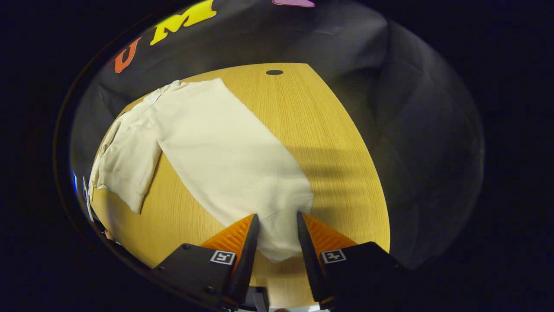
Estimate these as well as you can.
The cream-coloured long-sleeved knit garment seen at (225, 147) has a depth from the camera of 197 mm.
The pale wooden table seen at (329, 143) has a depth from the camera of 205 mm.
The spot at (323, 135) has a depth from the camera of 214 mm.
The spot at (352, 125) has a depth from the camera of 227 mm.
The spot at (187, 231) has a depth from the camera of 130 mm.
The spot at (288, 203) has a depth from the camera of 149 mm.
